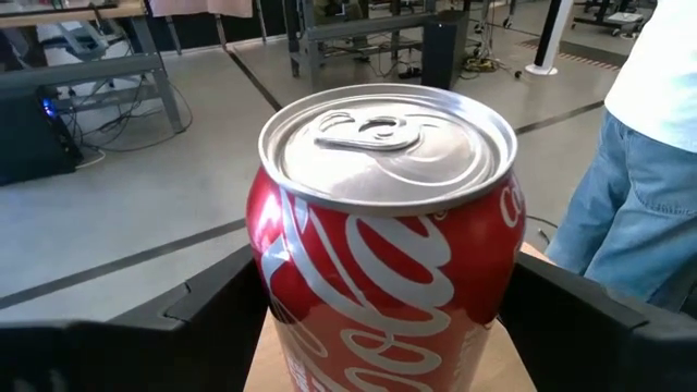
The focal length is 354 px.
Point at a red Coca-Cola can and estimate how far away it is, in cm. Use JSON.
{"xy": [388, 250], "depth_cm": 6.6}
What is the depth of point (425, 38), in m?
2.891
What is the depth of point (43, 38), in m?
2.423
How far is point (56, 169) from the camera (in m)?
2.142
